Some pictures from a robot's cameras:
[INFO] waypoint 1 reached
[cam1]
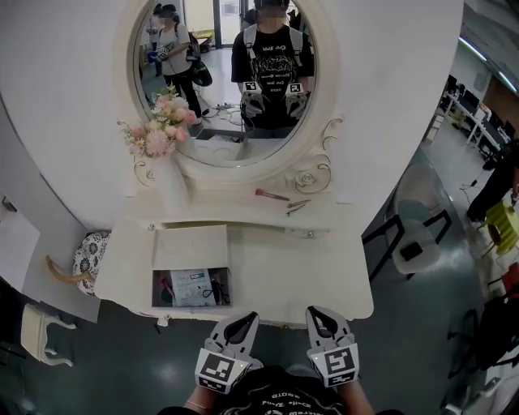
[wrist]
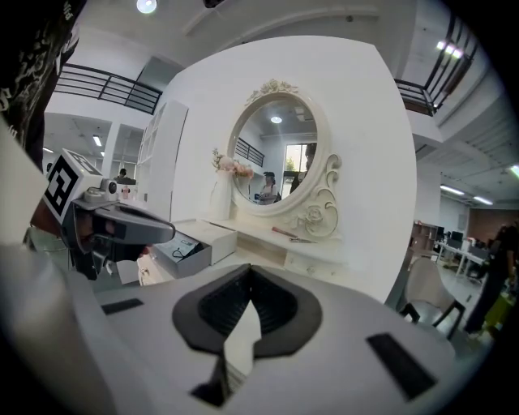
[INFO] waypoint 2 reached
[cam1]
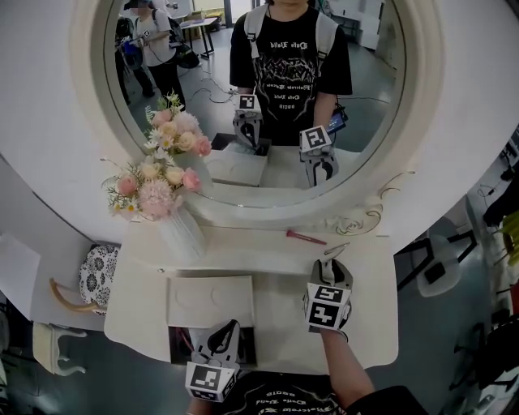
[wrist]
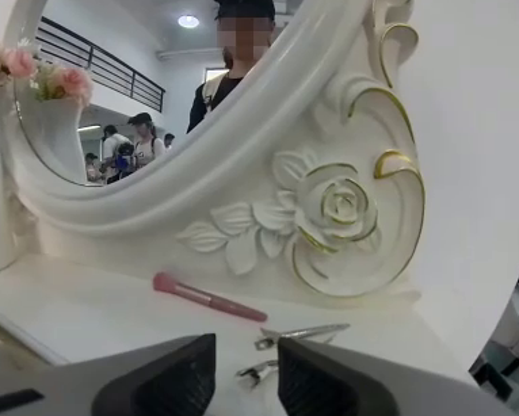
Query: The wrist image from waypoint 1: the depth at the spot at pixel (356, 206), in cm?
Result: It's about 35.7 cm away.
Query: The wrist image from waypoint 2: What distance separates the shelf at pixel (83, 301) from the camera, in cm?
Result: That's 14.0 cm.
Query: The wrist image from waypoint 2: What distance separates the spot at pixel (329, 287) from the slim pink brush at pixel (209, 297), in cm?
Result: It comes to 10.9 cm.
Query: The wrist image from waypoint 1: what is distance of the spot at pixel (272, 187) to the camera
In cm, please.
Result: 55.4 cm or so.
